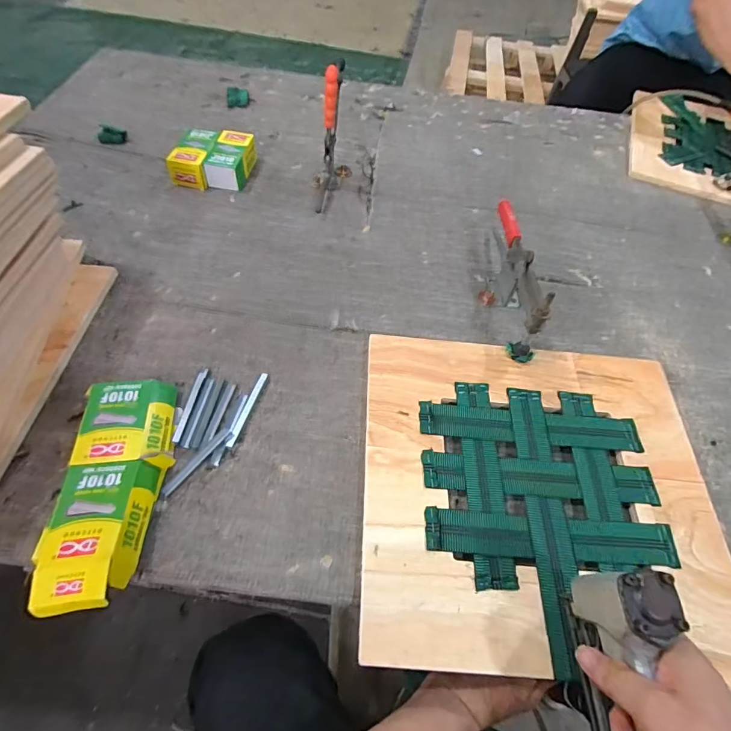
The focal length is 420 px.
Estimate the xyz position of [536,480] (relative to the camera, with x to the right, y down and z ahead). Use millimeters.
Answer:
(213, 143, 520)

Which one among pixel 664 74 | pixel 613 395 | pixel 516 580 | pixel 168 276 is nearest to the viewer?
pixel 516 580

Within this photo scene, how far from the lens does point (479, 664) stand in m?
0.414

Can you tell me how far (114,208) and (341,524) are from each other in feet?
2.254

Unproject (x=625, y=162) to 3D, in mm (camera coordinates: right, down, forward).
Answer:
(599, -468, 963)

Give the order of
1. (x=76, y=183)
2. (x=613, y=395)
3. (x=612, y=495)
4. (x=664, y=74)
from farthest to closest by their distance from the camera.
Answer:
(x=664, y=74), (x=76, y=183), (x=613, y=395), (x=612, y=495)

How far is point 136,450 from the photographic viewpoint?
1.584ft

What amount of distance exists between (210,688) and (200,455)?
24.5 cm

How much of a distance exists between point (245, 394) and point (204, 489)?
0.431 ft

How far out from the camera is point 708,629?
440 mm

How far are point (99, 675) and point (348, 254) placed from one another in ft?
3.007

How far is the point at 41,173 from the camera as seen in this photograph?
49.3cm

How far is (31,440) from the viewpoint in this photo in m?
0.505

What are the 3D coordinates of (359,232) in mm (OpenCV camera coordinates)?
(-10, -245, 766)

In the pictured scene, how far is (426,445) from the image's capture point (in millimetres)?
528

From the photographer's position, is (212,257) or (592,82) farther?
(592,82)

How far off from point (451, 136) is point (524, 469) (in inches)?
31.93

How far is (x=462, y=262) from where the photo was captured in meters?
0.738

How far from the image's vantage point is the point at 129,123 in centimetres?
87.2

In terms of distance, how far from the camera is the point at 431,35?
7.405ft

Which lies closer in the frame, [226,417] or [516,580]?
[516,580]

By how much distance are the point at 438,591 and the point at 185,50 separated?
8.664 ft

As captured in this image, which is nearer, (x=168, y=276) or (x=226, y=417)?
(x=226, y=417)
